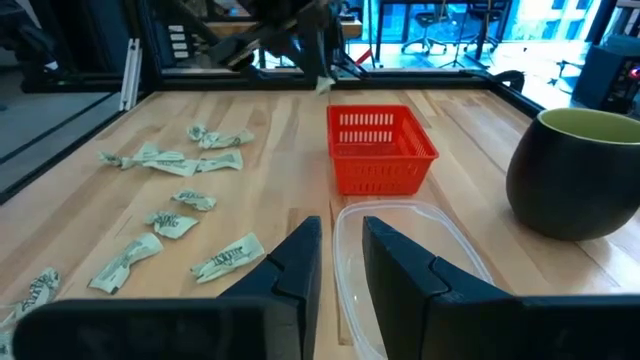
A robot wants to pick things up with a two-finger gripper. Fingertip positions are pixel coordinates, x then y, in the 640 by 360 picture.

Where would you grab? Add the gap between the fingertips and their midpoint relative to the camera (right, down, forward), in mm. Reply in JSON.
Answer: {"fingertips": [[185, 214], [202, 191]], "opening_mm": 41, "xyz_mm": [-134, 26, 354]}

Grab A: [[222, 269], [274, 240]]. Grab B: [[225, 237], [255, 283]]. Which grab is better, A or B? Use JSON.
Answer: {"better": "B", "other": "finger_hits_object"}

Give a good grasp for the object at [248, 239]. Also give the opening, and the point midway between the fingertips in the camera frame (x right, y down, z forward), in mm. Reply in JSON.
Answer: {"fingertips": [[222, 241], [248, 282]], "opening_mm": 57, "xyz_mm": [-72, 71, 282]}

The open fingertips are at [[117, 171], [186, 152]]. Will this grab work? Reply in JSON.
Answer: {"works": true}

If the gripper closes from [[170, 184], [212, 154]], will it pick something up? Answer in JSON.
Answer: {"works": false, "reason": "slips"}

